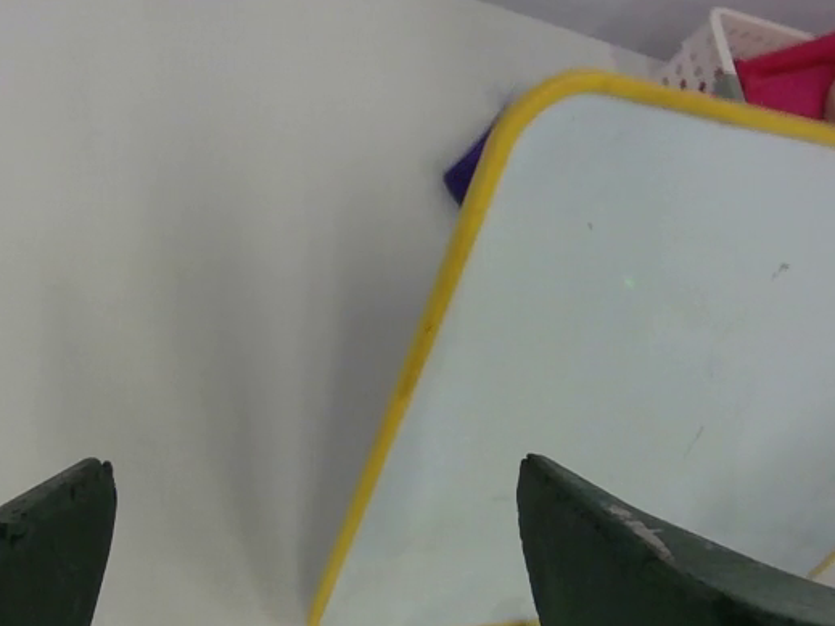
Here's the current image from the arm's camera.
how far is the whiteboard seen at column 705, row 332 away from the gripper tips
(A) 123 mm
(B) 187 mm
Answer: B
